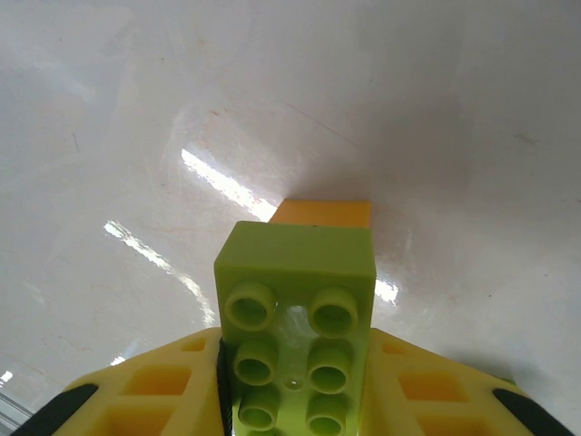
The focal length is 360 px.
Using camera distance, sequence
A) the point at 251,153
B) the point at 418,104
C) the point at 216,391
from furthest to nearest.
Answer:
the point at 251,153 → the point at 418,104 → the point at 216,391

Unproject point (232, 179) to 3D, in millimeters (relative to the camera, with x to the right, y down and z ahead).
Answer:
(-21, -14, 132)

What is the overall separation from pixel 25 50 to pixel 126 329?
136mm

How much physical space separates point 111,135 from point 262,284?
0.337ft

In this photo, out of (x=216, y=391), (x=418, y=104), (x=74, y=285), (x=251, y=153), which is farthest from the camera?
(x=74, y=285)

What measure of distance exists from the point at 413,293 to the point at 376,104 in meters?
0.071

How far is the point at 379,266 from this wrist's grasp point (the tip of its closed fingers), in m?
0.052

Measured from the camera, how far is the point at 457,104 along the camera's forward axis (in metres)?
0.101

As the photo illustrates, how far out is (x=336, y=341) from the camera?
0.073 metres

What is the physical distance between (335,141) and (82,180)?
0.110 metres

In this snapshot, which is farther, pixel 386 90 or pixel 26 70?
pixel 26 70

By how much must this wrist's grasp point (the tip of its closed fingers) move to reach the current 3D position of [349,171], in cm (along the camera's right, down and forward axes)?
(1.9, -4.9, 2.5)

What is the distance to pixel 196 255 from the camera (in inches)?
6.03

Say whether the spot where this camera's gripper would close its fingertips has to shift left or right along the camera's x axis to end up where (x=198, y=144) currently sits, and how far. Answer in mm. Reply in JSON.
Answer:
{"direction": "left", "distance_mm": 34}

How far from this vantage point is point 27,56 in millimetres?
131

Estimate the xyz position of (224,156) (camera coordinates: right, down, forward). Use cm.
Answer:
(-2.3, -2.2, 12.8)

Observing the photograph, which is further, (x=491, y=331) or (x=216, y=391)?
(x=491, y=331)

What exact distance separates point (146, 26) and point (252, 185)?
2.45 inches

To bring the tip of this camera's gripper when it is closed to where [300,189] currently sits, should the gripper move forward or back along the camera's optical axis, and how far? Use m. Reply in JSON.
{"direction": "forward", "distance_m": 0.032}

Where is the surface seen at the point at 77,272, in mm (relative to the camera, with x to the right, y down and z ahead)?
(-107, 27, 180)

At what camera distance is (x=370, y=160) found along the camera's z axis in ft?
0.378

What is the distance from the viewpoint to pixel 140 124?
132 mm

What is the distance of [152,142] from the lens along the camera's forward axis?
0.134 meters

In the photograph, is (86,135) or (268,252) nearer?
(268,252)

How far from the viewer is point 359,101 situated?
10.8 centimetres

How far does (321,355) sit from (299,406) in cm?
1.8

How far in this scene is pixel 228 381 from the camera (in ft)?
0.256
